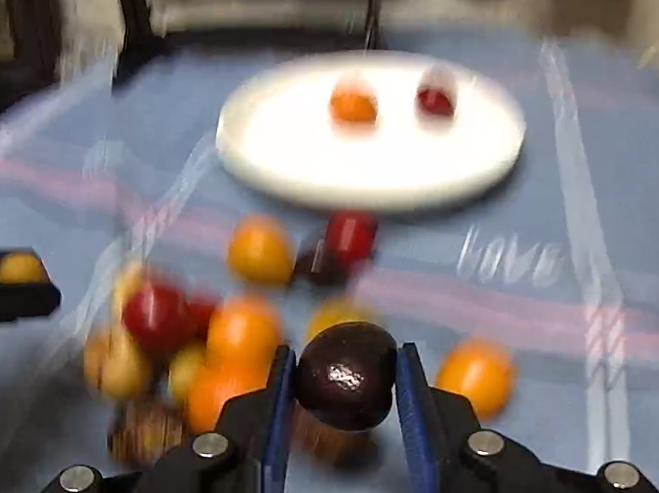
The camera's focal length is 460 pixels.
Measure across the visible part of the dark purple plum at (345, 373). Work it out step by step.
True size ~ 3.1 cm
Edge pixels: (342, 431), (348, 322)
Size in the image = sqrt((348 - 342)**2 + (431 - 322)**2) = 109 px
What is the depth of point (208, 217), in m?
0.319
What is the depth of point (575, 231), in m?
0.292
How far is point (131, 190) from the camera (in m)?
0.346
